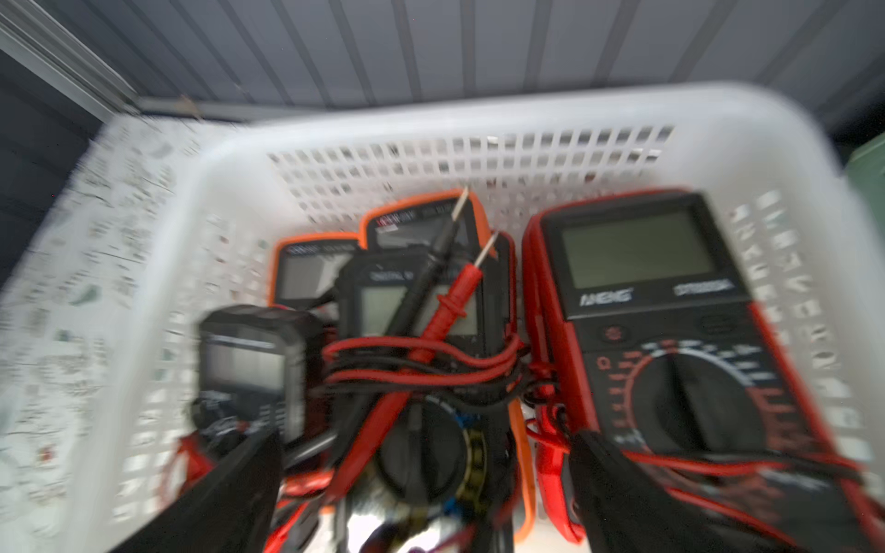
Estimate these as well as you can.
What's the distance between the gripper's fingertips and the red-cased meter near (661, 334)?
4.2in

Could you tell me the side and height adjustment to line the gripper up with the lead-wrapped multimeter near (421, 459)?
left: 0.2in, down: 1.8in

teleop check: sideways distance from claw to the white perforated basket near (478, 110)?
right: 1.1in

side-to-side offset of the small black meter near (254, 364) from fingertips
left: 3.4in

Would a 10in advance of the TCP along its approach vector fall short of the white perforated basket near (478, 110)? Yes or no?
no

how far is the small black meter near (254, 364) in front of gripper along the direction its pointing
2.1in

Let me know the depth of the lead-wrapped multimeter near (421, 459).
5.6in

